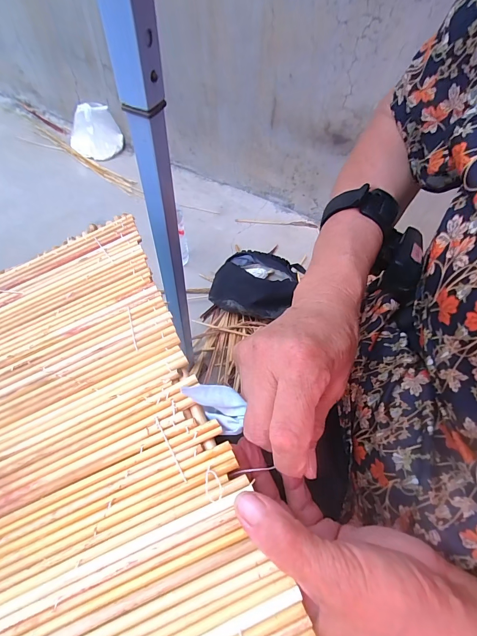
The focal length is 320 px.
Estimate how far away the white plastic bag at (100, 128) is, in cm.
118.6
